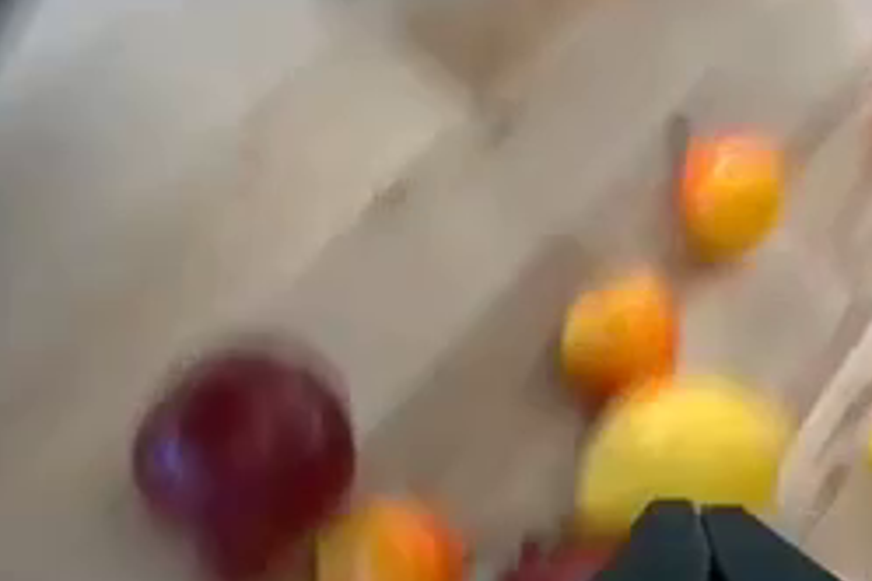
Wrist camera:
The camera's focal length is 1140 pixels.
<question>How much jaw opening does the dark red fruit at column 243, row 453 require?</question>
<answer>44 mm.</answer>
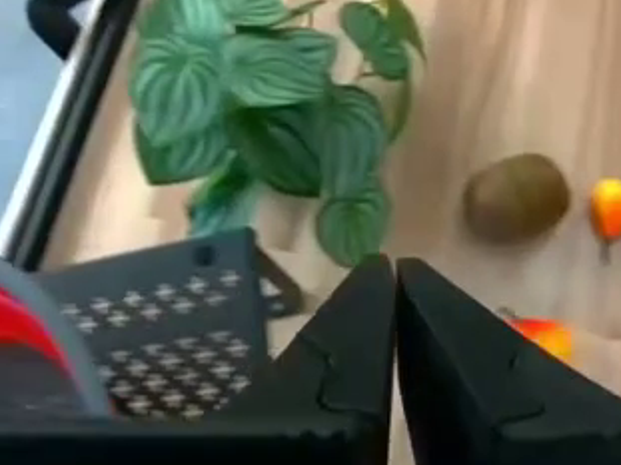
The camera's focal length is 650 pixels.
<question>How much jaw opening does the brownish-green oval fruit require?</question>
<answer>64 mm.</answer>
